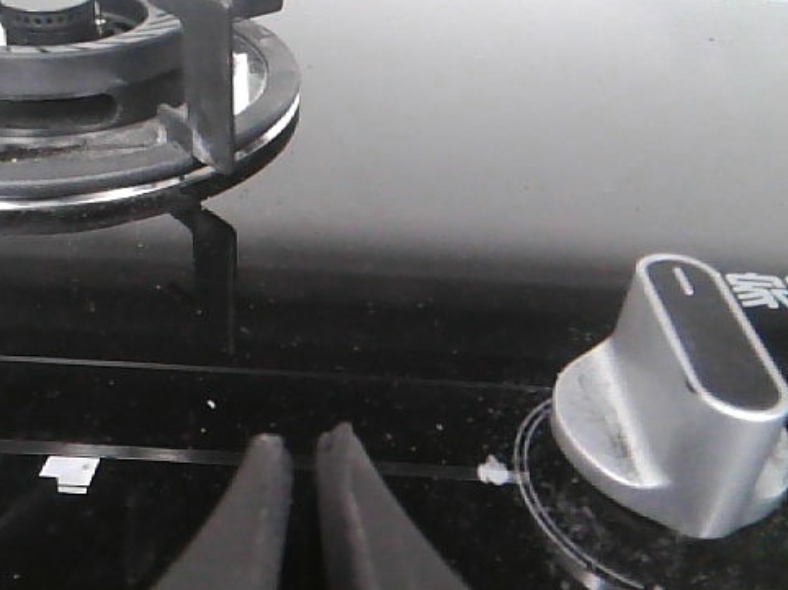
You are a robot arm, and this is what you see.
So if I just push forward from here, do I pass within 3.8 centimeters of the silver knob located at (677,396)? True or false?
False.
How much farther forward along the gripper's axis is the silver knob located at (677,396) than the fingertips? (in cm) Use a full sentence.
For the fingertips to be even with the silver knob located at (677,396), the arm must advance 2.2 centimeters.
